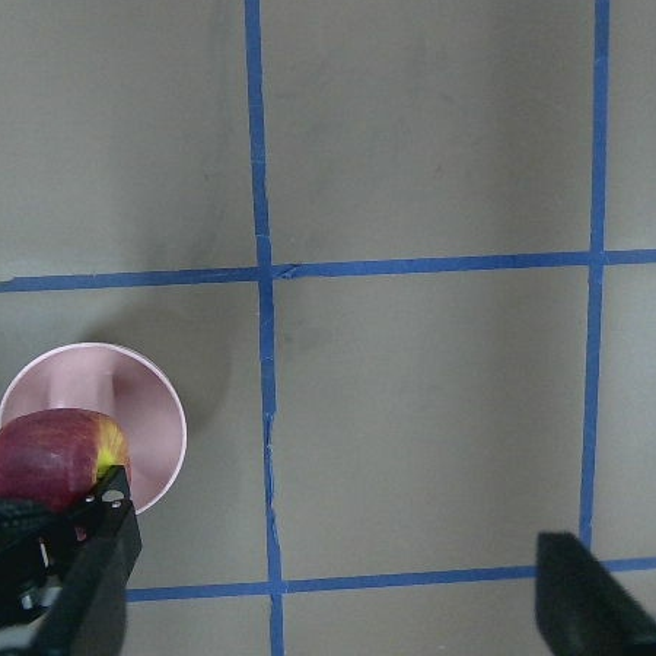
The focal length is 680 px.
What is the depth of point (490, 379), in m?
0.485
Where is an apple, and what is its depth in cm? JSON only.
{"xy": [47, 458], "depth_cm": 33.3}
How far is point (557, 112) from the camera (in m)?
0.460
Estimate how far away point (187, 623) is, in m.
0.504
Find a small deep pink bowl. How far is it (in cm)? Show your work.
Location: (102, 378)
Edge pixels: (25, 365), (183, 459)
Size in the image = sqrt((183 - 25)^2 + (459 - 365)^2) = 184 px
Actual size: about 11.6 cm
Distance from the camera = focal length * actual size / size in the image = 680 * 11.6 / 184 = 42.9 cm
